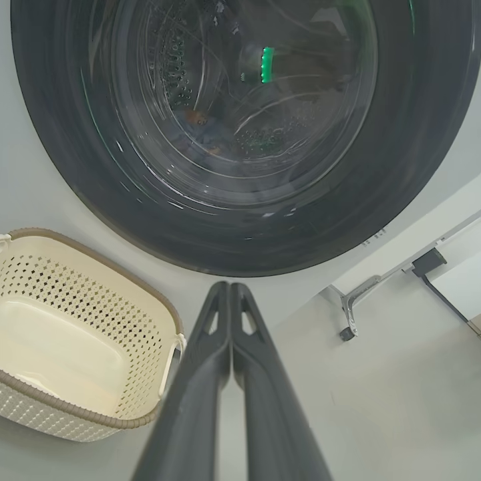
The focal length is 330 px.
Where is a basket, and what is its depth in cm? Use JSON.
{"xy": [59, 331], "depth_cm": 49.0}
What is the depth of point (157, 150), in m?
0.40
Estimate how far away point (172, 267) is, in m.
0.48
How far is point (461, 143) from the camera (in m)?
0.36
